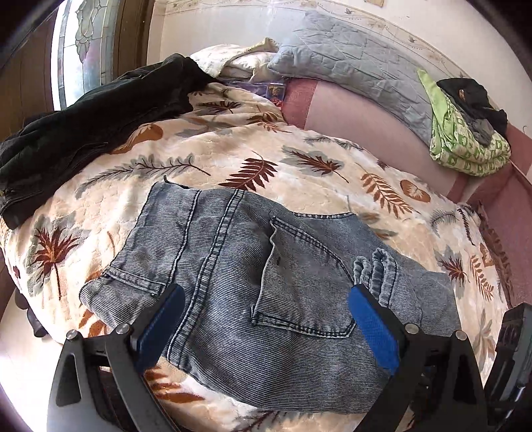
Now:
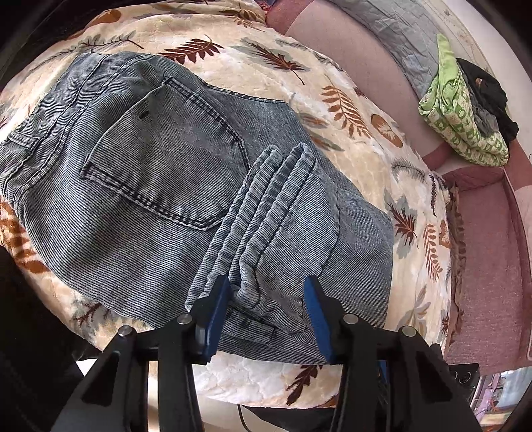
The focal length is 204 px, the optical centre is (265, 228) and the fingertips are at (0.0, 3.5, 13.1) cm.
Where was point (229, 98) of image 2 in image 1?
[315, 222]
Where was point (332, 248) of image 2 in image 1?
[419, 318]
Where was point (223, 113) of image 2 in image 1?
[322, 242]
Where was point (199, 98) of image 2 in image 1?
[305, 234]
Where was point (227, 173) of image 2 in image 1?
[344, 291]
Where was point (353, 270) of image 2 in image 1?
[434, 327]
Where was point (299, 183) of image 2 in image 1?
[391, 282]
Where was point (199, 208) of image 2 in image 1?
[338, 322]
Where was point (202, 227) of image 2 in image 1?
[345, 335]
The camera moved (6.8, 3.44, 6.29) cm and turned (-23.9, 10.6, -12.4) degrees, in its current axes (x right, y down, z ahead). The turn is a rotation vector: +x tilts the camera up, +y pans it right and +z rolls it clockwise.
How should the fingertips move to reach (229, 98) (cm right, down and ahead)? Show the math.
In image 1: (315, 222)
Lens distortion: too large to triangulate
Depth by eye ≈ 18.2 cm
Right of the camera ≈ -3.8 cm
Down from the camera ≈ -13.8 cm
Offset = (right, down, depth) - fingertips = (-3.8, -13.8, 18.2) - (0.0, 3.5, 13.1) = (-3.8, -17.3, 5.1) cm
Between the fingers? no
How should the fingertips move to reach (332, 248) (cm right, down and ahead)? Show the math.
In image 1: (419, 318)
Lens distortion: too large to triangulate
Depth by eye ≈ 16.5 cm
Right of the camera ≈ 5.7 cm
Down from the camera ≈ 1.7 cm
Offset = (right, down, depth) - fingertips = (5.7, 1.7, 16.5) - (0.0, 3.5, 13.1) = (5.7, -1.8, 3.4) cm
Between the fingers? no
